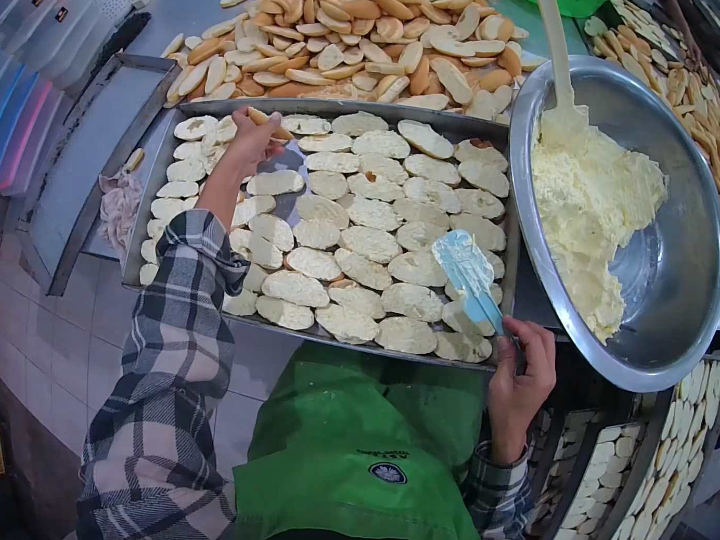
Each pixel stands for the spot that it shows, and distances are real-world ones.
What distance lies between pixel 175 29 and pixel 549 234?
1.049m

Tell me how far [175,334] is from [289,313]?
0.205 metres

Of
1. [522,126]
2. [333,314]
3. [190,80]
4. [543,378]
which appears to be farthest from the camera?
[190,80]

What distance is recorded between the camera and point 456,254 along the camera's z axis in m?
0.292

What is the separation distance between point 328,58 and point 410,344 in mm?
503

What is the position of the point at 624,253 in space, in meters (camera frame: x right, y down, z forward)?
(0.481, -0.024, 0.430)

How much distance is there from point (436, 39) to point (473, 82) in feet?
0.379

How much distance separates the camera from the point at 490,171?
1.488 feet

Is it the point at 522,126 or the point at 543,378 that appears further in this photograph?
the point at 522,126

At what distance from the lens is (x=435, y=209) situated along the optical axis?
1.476 feet

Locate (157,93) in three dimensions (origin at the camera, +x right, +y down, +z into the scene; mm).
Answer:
(-417, -378, 501)

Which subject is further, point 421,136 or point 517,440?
point 421,136

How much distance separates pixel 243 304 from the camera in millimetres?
451

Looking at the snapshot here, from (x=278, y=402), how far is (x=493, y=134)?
1.753 ft

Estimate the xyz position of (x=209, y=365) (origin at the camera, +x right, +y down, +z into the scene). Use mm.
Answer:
(-127, 84, 245)

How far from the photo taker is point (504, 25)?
0.494 metres

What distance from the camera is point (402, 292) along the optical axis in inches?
16.94

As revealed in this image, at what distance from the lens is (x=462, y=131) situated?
456 millimetres

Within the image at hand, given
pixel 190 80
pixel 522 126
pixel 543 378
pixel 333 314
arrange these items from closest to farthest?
pixel 543 378 → pixel 522 126 → pixel 333 314 → pixel 190 80

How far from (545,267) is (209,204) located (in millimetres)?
380

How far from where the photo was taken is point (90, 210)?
49.3 cm

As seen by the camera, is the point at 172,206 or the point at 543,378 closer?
the point at 543,378

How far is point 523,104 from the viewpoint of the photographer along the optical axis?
326 mm
